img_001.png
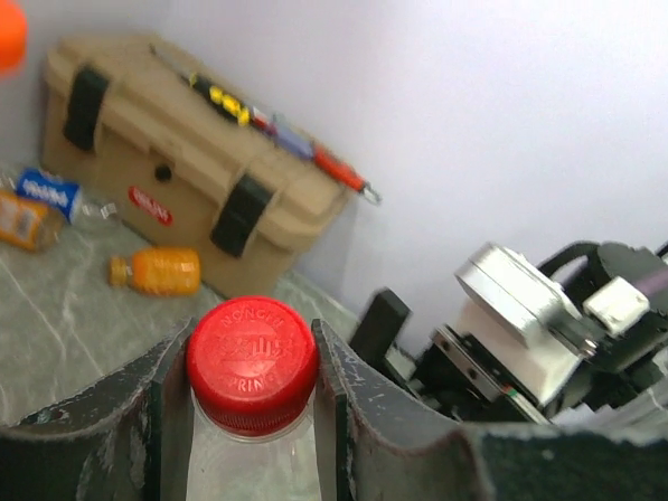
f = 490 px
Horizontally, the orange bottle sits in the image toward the left.
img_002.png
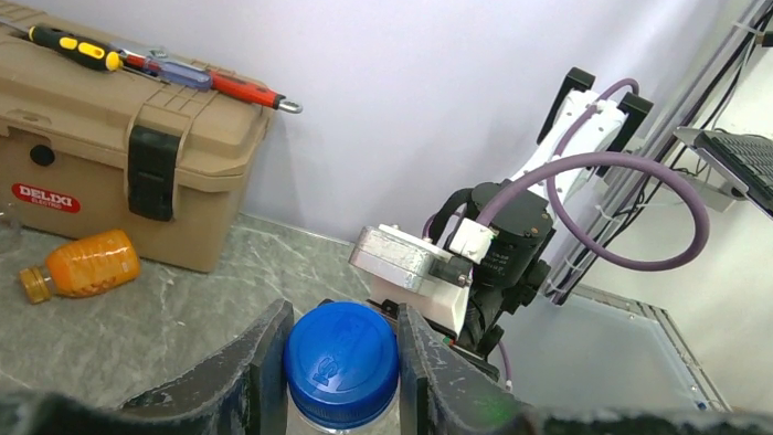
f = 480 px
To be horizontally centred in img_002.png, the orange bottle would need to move right.
